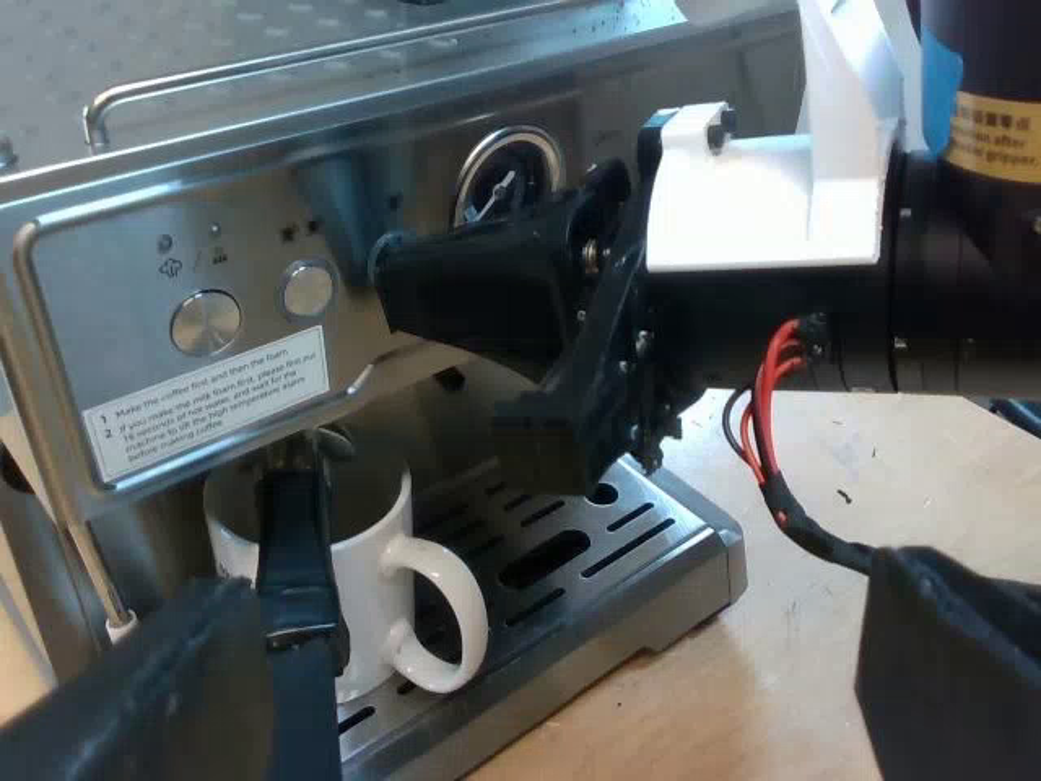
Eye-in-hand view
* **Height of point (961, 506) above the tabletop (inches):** 0.0
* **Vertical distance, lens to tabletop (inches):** 16.5
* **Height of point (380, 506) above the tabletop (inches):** 5.8
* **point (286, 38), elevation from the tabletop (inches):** 12.7
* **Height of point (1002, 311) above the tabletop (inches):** 12.5
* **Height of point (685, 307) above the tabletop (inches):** 11.9
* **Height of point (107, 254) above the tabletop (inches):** 11.8
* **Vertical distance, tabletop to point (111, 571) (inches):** 4.5
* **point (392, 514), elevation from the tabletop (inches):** 5.9
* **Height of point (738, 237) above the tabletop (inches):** 12.6
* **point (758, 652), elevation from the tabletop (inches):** 0.0
